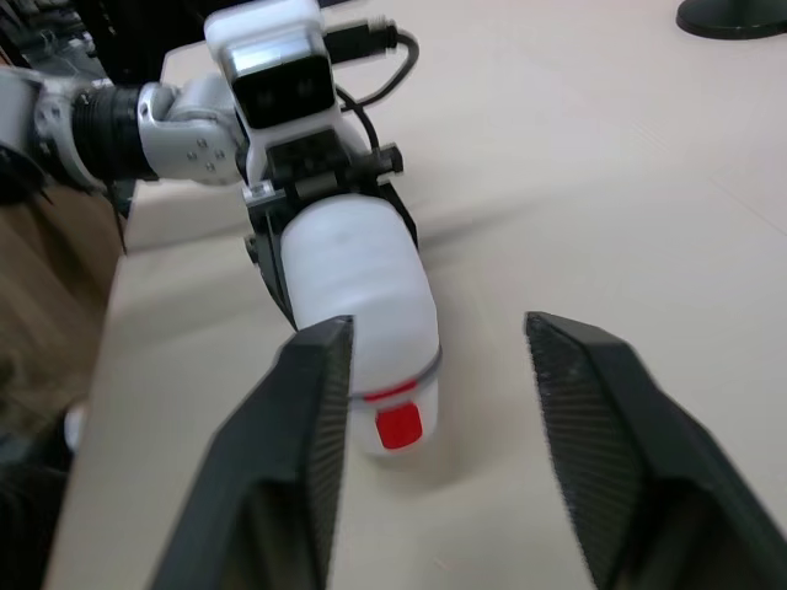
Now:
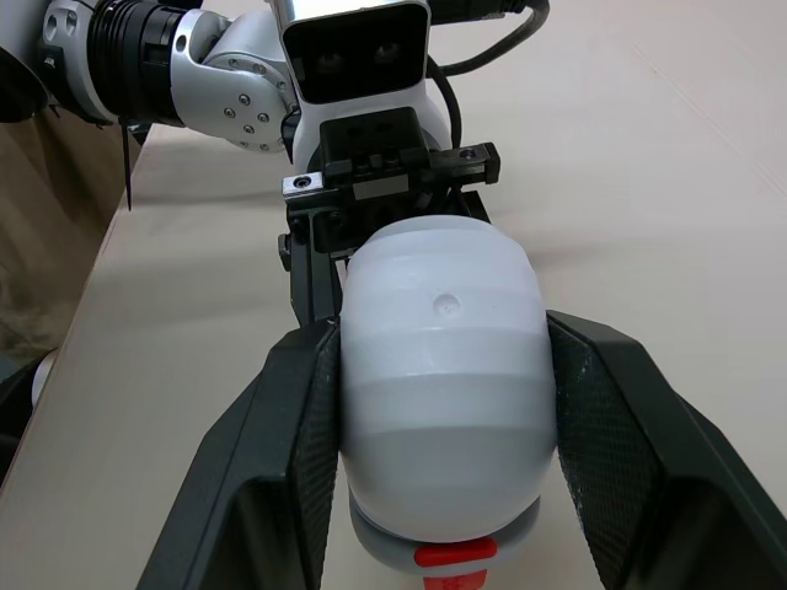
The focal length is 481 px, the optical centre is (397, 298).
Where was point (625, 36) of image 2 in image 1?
[517, 44]
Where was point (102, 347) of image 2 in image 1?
[122, 366]
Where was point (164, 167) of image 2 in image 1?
[149, 222]
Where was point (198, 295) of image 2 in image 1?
[194, 313]
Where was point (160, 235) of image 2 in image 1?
[155, 274]
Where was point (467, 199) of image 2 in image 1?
[377, 186]
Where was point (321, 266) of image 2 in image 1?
[275, 250]
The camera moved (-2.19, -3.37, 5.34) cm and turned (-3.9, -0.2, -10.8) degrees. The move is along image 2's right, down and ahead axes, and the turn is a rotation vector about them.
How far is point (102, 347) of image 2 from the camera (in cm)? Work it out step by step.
Same point in image 1: (122, 366)
Lens distortion: small
Without the rotation = (122, 366) rotated by (3.9, 0.2, 10.8) degrees = (120, 281)
Disparity in y = 281 - 347 = -66 px
Pixels from centre = 281 - 298 = -17 px
Depth = (focal length · move down - pixels from centre · move ahead) / disparity = (481 · (-3.37) - (-17) · 5.34) / (-66) = (-1620.97 - (-90.78)) / (-66) = -1530.19 / (-66) = 23.2 cm
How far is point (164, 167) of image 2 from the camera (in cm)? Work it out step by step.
Same point in image 1: (149, 222)
Lens distortion: small
Without the rotation = (149, 222) rotated by (3.9, 0.2, 10.8) degrees = (169, 142)
Disparity in y = 142 - 167 = -25 px
Pixels from centre = 142 - 298 = -156 px
Depth = (focal length · move down - pixels from centre · move ahead) / disparity = (481 · (-3.37) - (-156) · 5.34) / (-25) = (-1620.97 - (-833.04)) / (-25) = -787.93 / (-25) = 31.5 cm
